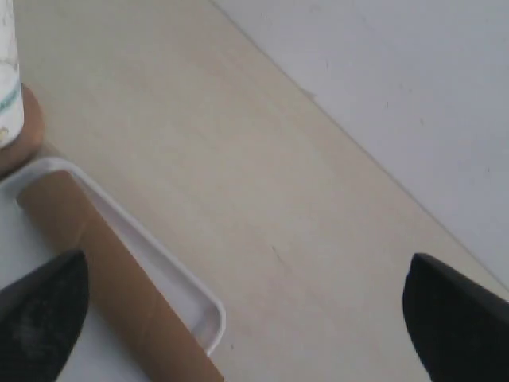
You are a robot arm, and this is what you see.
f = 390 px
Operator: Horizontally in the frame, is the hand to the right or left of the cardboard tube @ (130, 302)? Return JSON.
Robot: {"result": "right"}
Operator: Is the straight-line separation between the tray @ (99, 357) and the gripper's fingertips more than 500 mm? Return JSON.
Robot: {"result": false}
